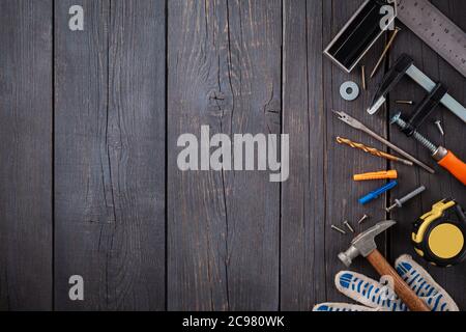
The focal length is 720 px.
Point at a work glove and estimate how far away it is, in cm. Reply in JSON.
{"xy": [386, 294], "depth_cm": 95.0}
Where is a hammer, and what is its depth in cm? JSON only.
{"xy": [381, 264], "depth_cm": 93.6}
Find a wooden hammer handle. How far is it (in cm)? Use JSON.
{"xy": [397, 282], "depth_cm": 93.7}
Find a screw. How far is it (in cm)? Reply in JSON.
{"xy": [385, 51], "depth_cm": 95.2}
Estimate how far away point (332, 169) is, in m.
0.973
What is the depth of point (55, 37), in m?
0.975
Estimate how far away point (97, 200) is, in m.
0.983
